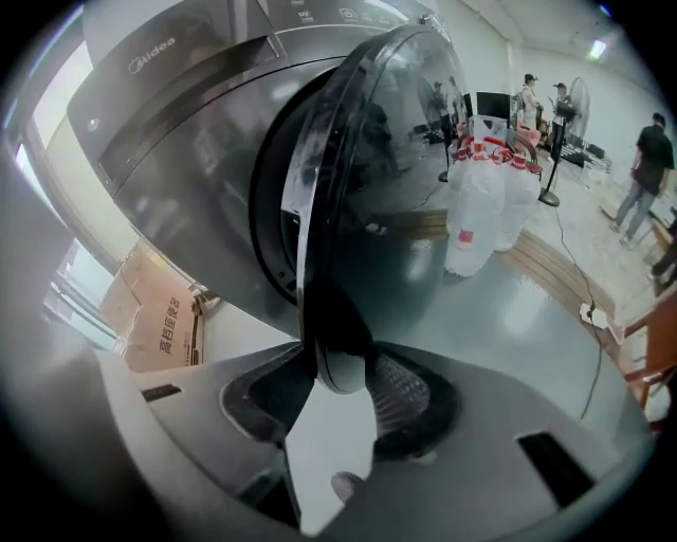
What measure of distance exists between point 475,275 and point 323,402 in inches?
33.36

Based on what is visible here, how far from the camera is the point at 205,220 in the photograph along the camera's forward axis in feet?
0.427

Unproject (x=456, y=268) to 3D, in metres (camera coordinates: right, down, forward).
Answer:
(0.484, 0.014, 0.594)

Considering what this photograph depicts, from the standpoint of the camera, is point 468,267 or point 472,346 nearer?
point 472,346

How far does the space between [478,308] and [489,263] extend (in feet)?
0.865

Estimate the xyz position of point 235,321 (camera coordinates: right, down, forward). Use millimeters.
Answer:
(-695, 368, 909)

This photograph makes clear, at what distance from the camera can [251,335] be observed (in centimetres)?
81.3

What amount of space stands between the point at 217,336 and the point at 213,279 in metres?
1.082

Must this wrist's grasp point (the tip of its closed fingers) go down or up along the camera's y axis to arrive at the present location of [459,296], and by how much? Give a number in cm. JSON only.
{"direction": "down", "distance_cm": 8.3}

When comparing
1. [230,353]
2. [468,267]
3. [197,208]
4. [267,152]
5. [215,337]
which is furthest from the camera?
[215,337]

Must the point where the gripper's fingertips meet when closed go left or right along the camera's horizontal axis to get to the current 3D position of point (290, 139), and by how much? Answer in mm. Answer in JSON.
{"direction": "left", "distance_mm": 48}

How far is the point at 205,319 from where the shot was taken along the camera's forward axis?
3.253 feet

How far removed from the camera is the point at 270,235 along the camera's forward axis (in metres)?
0.183

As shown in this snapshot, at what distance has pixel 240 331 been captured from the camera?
2.776 feet

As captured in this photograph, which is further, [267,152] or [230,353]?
[230,353]

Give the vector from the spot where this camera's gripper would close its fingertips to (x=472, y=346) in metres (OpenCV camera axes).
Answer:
(0.494, 0.252, 0.357)

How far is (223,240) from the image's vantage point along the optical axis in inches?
5.93

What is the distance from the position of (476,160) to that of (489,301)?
55.3 centimetres

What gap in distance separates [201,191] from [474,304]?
2.773ft

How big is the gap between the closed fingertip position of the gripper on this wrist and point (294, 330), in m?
0.214

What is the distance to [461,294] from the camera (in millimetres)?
590

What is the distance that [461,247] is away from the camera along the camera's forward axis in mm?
526

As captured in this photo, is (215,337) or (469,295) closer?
(469,295)

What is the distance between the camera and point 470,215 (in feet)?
1.395

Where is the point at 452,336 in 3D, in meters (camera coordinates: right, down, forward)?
(0.421, 0.271, 0.512)

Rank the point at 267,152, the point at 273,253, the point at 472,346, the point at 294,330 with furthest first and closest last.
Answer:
the point at 472,346 → the point at 294,330 → the point at 273,253 → the point at 267,152

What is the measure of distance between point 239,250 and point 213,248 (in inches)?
1.16
